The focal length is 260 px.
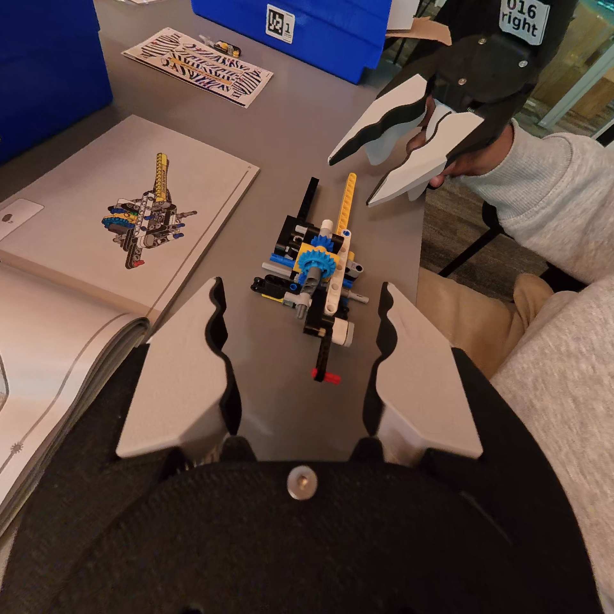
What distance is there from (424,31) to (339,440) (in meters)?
0.587

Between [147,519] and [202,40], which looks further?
[202,40]

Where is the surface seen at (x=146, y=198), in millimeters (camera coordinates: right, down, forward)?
(-125, -85, 202)

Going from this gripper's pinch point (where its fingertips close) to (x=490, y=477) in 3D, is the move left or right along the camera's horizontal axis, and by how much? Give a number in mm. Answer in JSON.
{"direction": "right", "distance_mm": 39}

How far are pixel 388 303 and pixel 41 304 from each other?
164mm

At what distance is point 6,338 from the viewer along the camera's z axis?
0.112 metres

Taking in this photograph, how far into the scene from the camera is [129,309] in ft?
0.518

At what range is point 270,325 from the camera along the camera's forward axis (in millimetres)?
180

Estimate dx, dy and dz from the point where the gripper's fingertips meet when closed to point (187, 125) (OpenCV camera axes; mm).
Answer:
(-120, -168, 107)

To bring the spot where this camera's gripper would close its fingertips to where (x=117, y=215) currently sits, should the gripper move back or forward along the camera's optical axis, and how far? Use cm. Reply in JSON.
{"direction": "forward", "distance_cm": 3.5}

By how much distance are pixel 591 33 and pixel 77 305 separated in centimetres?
507.9

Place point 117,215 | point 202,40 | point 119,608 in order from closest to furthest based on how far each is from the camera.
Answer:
point 119,608, point 117,215, point 202,40

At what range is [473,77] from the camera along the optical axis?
20.4cm

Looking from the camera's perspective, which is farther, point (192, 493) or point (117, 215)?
point (117, 215)

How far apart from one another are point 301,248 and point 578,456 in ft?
0.637

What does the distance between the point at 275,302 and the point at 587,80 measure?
4.200 meters

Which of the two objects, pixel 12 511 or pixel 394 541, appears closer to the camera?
pixel 394 541

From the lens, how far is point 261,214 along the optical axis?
22.9cm

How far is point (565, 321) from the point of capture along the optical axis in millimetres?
191

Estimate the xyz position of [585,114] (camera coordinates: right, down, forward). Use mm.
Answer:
(3415, -2368, 3161)

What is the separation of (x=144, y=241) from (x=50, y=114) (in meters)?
0.134

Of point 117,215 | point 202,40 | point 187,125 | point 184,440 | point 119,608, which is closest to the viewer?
point 119,608

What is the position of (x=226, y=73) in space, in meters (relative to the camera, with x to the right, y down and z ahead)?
(-0.101, -0.296, 0.326)

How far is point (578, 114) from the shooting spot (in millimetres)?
3172

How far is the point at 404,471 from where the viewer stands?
52 millimetres

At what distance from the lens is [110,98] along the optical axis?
24.2cm

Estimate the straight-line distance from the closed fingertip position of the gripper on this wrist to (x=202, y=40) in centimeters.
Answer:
41.8
